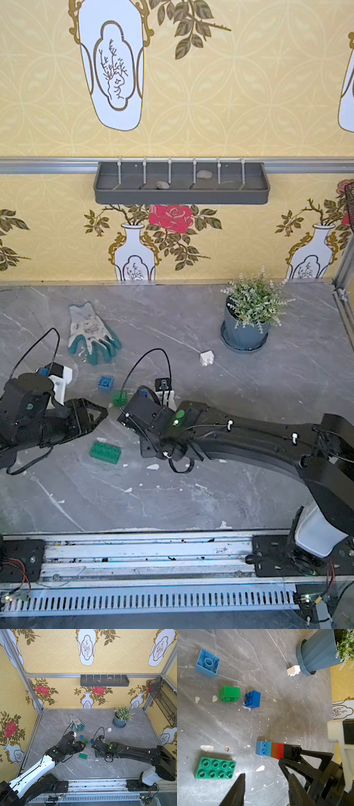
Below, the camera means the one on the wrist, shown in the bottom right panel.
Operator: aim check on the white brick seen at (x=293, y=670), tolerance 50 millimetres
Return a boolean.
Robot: False
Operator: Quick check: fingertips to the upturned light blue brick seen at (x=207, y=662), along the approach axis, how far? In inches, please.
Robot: 6 inches
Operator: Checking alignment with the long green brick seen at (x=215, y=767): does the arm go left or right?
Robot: Left
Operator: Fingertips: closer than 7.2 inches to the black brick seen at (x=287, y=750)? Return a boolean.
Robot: True
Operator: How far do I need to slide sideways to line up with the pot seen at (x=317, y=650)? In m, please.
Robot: 0.18 metres to the right
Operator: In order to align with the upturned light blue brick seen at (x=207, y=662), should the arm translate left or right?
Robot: Left
